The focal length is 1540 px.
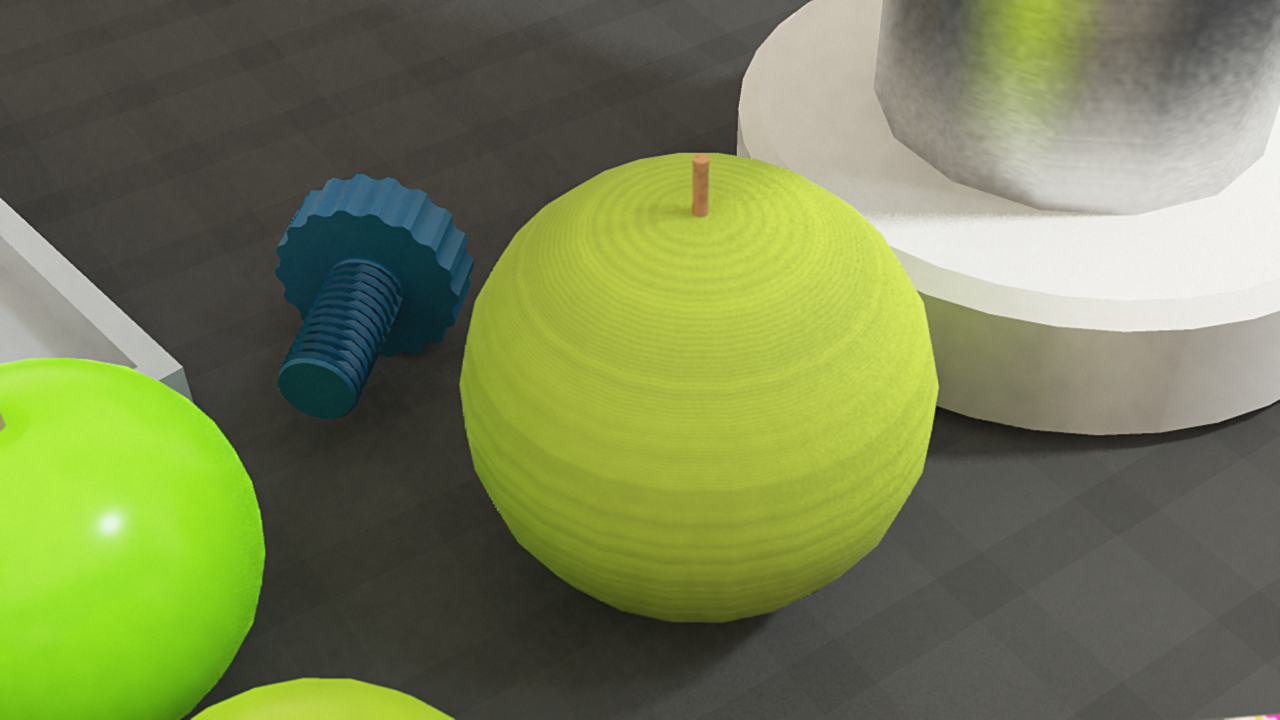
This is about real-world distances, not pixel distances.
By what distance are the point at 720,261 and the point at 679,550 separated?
0.044 metres

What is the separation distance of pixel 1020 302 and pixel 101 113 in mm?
240

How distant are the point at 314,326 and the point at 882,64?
129mm

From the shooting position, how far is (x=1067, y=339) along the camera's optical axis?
284 millimetres

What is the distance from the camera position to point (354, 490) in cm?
29.6

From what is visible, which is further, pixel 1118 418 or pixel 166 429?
pixel 1118 418

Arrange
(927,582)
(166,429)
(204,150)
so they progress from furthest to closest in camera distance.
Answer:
1. (204,150)
2. (927,582)
3. (166,429)

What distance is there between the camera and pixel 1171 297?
0.922 ft

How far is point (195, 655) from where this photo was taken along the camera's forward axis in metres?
0.232

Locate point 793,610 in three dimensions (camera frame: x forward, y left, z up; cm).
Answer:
(27.4, -2.7, -4.5)

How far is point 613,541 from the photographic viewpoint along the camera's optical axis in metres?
0.234

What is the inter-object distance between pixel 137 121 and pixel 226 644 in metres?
0.194

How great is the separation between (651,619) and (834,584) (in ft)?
0.111

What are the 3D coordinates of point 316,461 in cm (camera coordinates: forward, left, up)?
(30.2, 6.3, -2.0)

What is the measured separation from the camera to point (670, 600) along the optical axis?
0.242m

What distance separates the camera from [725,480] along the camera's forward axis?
0.225 m

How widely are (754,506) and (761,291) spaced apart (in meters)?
0.032

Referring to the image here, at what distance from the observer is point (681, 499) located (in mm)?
227

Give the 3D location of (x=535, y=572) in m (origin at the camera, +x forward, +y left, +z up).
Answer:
(0.281, 0.019, -0.039)

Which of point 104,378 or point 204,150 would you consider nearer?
point 104,378

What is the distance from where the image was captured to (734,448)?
22.4 cm

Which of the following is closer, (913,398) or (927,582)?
(913,398)

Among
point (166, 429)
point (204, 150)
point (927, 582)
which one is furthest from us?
point (204, 150)
